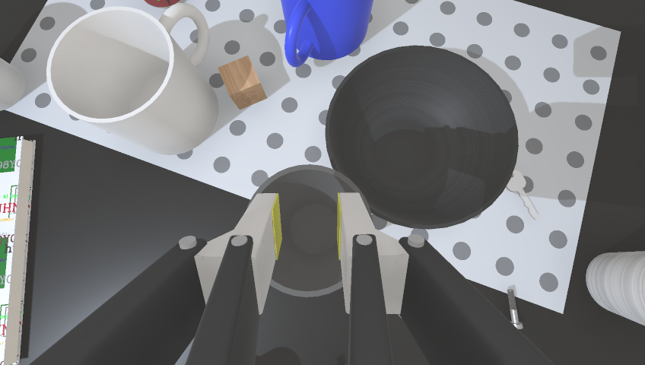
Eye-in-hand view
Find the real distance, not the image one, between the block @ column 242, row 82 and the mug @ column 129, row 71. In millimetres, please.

109 millimetres

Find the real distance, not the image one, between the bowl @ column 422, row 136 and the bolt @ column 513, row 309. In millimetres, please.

169 millimetres

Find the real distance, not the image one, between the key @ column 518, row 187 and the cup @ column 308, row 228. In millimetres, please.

198 millimetres

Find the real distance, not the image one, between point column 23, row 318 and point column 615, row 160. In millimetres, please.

563 millimetres

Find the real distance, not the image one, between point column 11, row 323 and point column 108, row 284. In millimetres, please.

81 millimetres

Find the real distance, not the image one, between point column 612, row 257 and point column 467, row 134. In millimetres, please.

156 millimetres

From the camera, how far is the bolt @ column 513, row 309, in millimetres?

233 millimetres

